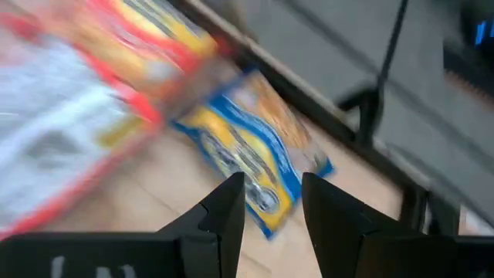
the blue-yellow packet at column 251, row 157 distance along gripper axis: 10.1 centimeters
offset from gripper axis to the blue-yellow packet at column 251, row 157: left by 1.0 centimeters, down by 3.4 centimeters
